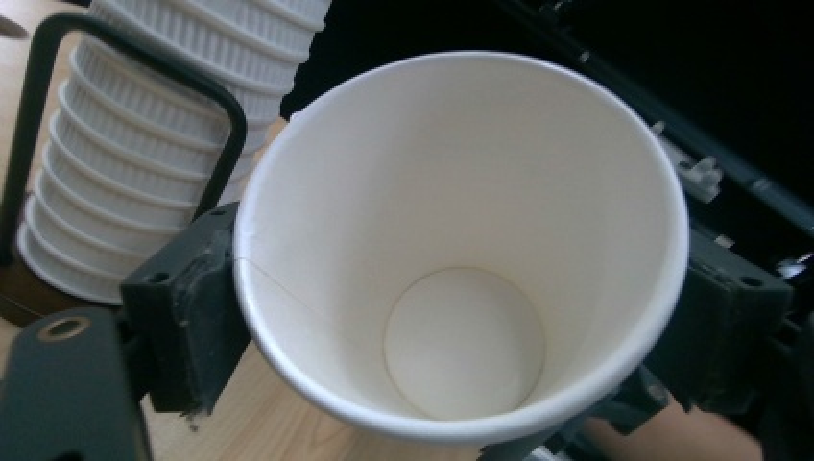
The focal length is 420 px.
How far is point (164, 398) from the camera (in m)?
0.071
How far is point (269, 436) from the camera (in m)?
0.196
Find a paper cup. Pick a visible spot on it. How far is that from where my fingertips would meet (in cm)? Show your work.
Where the fingertips would meet: pixel (444, 238), depth: about 11.2 cm
Paper cup: pixel (461, 225), depth: about 12.1 cm
Ahead = object depth - fingertip depth = 12.1 - 11.2 = 0.9 cm
Right of the fingertips: about 0.6 cm
Down from the fingertips: about -0.3 cm
Distance = sqrt(ahead^2 + right^2 + down^2) = sqrt(0.9^2 + 0.6^2 + (-0.3)^2) = 1.1 cm
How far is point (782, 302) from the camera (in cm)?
6.3
